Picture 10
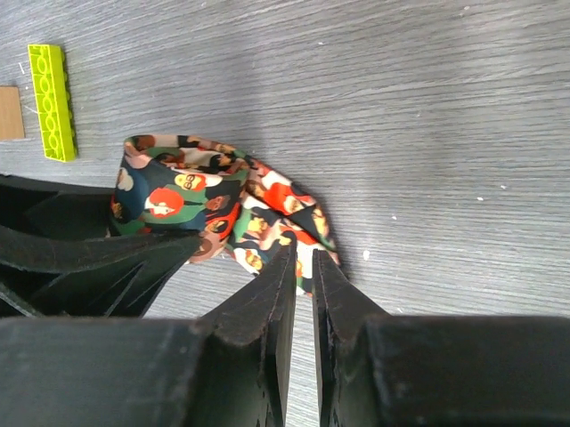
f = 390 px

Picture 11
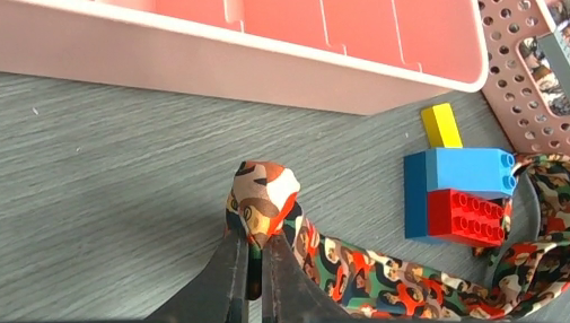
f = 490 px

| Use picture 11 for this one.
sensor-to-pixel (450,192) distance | 34 cm |
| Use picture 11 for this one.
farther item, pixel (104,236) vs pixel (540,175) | pixel (540,175) |
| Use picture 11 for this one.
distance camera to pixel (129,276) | 23 cm |
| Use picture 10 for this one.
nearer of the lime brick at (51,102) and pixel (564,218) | pixel (564,218) |
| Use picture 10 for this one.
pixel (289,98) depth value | 23 cm |
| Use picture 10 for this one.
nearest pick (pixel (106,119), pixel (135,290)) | pixel (135,290) |
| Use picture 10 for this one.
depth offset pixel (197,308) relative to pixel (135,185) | 12 cm |
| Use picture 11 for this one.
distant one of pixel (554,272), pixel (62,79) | pixel (554,272) |
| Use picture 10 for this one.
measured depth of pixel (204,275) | 31 cm |
